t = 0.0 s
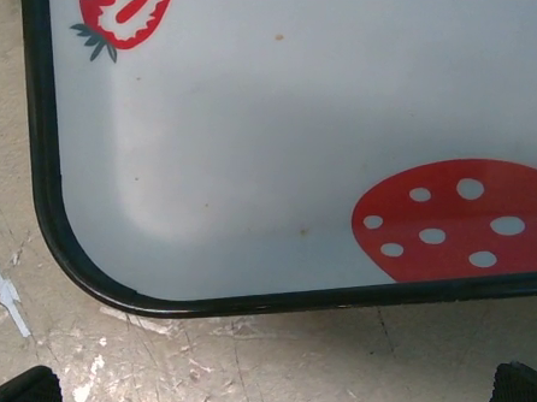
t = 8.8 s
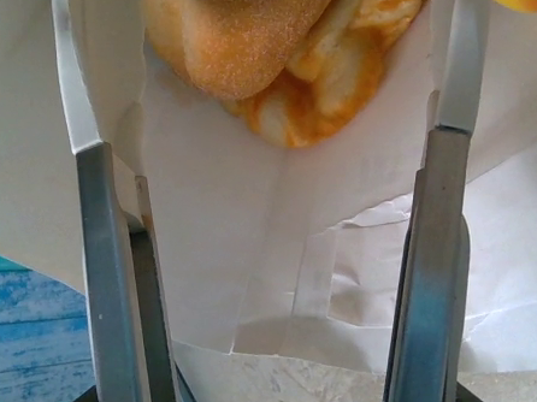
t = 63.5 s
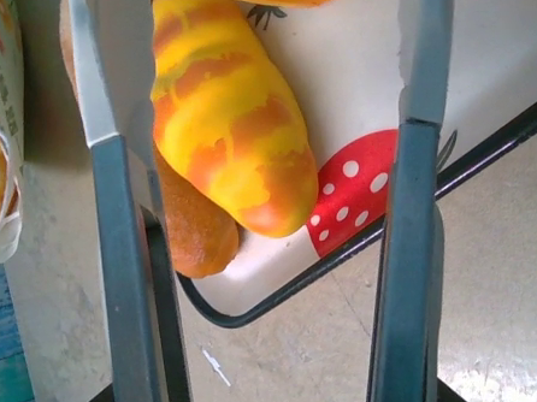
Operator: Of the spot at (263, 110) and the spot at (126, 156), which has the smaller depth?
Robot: the spot at (126, 156)
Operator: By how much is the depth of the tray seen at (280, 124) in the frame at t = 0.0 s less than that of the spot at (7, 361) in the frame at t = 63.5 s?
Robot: 58.6 cm
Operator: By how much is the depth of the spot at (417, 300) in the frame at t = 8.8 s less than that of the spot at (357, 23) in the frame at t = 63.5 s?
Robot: 10.4 cm
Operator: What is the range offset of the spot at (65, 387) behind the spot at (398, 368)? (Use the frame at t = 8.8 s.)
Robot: 61.3 cm
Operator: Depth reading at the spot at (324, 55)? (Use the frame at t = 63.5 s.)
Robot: 19.4 cm
